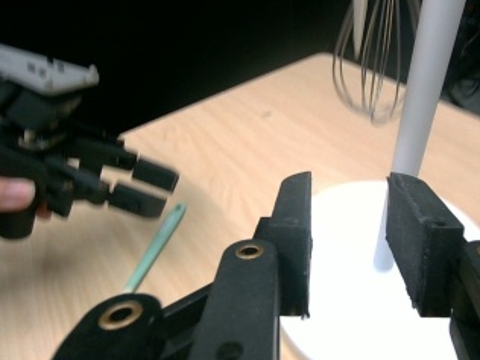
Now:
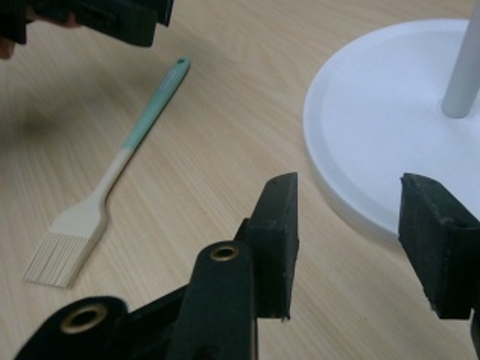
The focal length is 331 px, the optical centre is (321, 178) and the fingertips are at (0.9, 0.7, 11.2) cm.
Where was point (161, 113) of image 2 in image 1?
[160, 252]
